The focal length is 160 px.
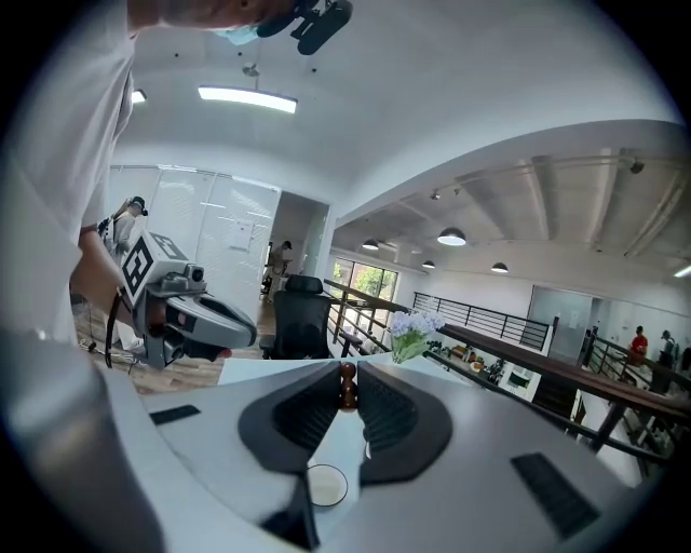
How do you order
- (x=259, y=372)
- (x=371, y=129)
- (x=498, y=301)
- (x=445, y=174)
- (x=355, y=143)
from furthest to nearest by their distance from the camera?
(x=498, y=301), (x=355, y=143), (x=371, y=129), (x=445, y=174), (x=259, y=372)

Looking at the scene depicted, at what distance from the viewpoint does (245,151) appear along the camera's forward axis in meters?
2.016

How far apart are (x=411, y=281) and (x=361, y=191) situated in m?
4.794

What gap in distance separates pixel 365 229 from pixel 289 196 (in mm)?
2870

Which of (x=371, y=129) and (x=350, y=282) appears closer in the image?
(x=371, y=129)

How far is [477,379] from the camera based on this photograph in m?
0.668

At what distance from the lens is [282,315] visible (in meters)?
1.293

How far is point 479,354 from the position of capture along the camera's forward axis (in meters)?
3.737

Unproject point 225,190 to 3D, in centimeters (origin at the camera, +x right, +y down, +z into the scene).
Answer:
(-191.4, -135.7, 200.7)

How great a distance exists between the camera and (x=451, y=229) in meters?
2.467

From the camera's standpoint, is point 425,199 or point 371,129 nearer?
point 371,129

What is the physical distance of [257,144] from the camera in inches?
81.05

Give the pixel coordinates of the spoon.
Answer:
(347, 386)

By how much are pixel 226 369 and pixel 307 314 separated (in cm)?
93.0

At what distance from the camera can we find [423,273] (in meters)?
6.148

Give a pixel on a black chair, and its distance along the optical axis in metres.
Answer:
[300,317], 1.352 metres

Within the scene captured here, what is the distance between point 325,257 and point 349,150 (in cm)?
190.2

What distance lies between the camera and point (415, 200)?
3635 mm

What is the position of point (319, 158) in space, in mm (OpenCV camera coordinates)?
(-513, -2123, 2495)
